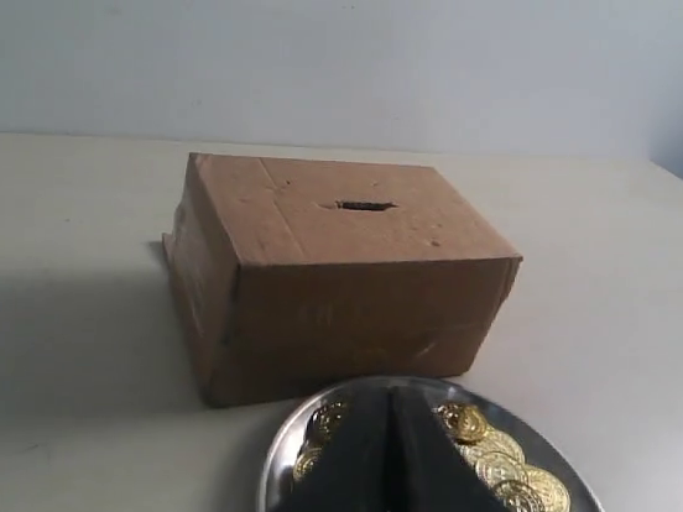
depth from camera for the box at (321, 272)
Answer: Around 33.3 centimeters
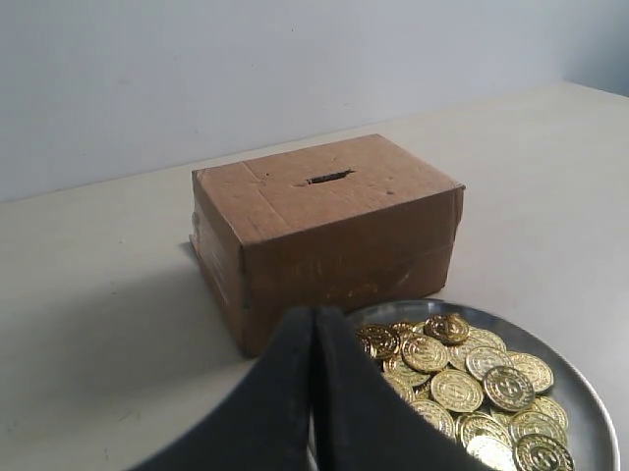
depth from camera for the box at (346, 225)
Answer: Around 35.1 centimeters
